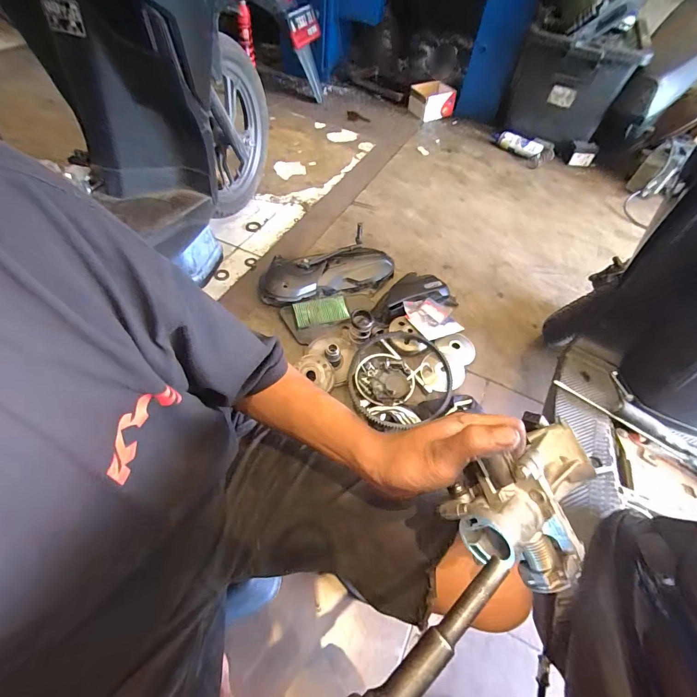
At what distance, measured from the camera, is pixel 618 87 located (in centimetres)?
155.0

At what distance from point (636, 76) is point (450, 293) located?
4.424 feet

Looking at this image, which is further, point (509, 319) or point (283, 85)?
point (283, 85)

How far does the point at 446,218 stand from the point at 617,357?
926 mm

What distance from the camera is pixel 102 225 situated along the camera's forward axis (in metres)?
0.184

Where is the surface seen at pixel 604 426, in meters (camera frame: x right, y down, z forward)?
(0.420, 0.128, 0.595)

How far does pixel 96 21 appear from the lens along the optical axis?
73.3 centimetres

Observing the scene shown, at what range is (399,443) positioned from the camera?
301 millimetres

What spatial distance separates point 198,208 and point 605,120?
1.889 metres

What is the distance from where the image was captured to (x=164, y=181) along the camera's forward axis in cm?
101.4

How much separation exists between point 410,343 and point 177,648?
0.807 meters

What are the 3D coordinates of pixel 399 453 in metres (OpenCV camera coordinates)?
(0.042, 0.086, 0.294)

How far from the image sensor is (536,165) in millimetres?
1709

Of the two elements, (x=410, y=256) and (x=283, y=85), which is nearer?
(x=410, y=256)

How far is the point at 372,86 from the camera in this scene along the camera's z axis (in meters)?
2.070

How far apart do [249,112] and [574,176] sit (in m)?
1.474

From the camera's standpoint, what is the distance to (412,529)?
0.381 meters

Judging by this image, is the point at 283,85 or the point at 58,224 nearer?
the point at 58,224

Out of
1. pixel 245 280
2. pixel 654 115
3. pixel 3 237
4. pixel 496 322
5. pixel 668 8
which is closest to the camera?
pixel 3 237

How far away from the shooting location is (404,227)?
4.600 feet

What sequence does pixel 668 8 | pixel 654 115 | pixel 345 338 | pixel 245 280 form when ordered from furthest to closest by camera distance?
pixel 668 8, pixel 654 115, pixel 245 280, pixel 345 338

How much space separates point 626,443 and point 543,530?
473 mm

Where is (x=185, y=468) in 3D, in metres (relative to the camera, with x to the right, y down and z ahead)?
(-0.131, 0.096, 0.292)
